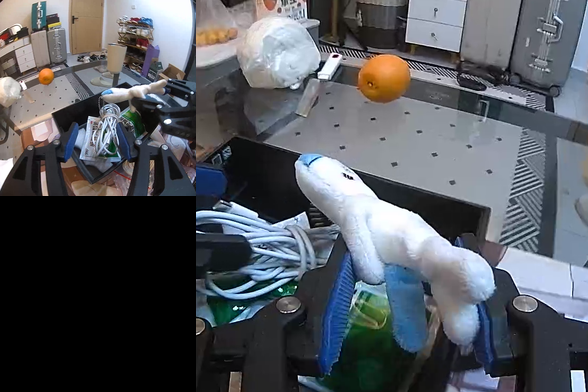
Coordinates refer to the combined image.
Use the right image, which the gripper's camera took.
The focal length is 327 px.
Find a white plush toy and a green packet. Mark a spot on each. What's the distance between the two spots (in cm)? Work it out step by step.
White plush toy: pixel (392, 221), depth: about 10.5 cm
Green packet: pixel (366, 358), depth: about 13.5 cm
Offset across the image: about 7.6 cm
Depth offset = 13.5 - 10.5 = 3.0 cm
Total distance = sqrt(offset across the image^2 + depth offset^2) = sqrt(7.6^2 + 3.0^2) = 8.2 cm
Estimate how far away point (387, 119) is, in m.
0.394
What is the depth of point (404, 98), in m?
0.444
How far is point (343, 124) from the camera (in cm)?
37.6
